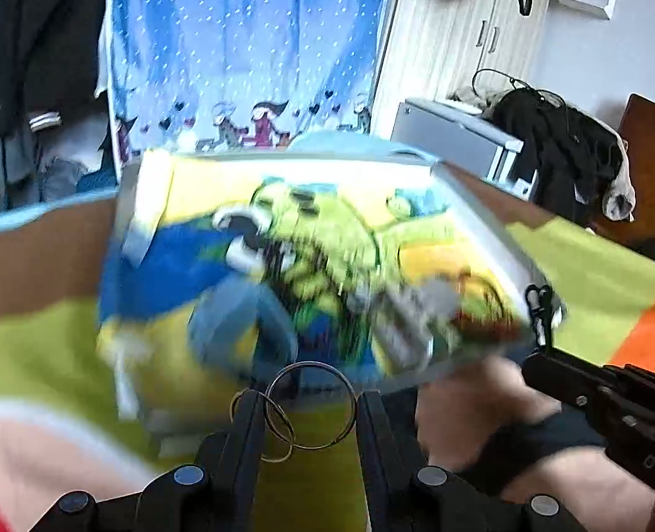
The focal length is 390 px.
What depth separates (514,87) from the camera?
35.97 inches

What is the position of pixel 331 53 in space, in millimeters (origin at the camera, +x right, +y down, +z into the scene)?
(14, -494, 794)

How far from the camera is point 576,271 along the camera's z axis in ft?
1.401

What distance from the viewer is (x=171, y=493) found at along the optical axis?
64 mm

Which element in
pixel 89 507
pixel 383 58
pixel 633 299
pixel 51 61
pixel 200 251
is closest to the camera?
pixel 89 507

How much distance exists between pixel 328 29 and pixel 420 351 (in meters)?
0.805

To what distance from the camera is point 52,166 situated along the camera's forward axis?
3.242 feet

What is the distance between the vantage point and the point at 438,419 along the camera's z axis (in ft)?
0.784

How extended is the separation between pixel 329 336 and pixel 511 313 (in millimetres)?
178

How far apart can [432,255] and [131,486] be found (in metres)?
0.304

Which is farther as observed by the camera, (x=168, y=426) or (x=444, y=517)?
(x=168, y=426)

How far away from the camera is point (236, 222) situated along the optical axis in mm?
317

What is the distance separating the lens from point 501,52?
1063 mm

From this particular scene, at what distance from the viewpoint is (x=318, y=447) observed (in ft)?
0.639

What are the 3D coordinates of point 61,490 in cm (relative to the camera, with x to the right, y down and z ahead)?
(-13.3, 10.9, 13.2)

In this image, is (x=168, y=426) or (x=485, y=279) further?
(x=485, y=279)

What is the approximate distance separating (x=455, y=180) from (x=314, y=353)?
0.942ft
